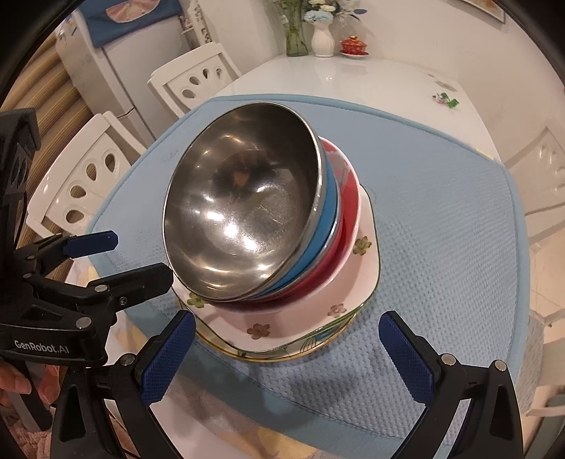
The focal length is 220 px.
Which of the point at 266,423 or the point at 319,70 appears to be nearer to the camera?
the point at 266,423

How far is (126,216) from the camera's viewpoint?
310 millimetres

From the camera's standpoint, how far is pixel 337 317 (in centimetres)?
14.9

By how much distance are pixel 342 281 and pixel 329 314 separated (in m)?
0.026

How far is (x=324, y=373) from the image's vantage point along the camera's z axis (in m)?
0.169

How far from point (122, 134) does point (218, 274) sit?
0.587 metres

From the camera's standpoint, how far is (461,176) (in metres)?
0.236

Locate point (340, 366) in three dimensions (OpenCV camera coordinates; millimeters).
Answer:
(51, 105, 170)

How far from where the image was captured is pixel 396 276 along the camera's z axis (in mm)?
196

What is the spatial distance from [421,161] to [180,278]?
0.334 meters

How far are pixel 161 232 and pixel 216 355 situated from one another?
0.185 m

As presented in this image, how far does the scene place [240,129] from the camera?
0.126 metres

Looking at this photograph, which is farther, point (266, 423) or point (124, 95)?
point (124, 95)

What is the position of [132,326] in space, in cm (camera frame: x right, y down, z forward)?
(-19.0, 9.9, 21.6)

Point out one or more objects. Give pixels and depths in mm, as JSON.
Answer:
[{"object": "floral plate", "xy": [360, 279], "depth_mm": 158}]

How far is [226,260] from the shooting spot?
13.2cm

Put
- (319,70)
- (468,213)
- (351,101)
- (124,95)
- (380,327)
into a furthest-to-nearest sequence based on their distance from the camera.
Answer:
(124,95) > (319,70) > (351,101) > (468,213) > (380,327)

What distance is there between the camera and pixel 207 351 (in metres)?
0.192
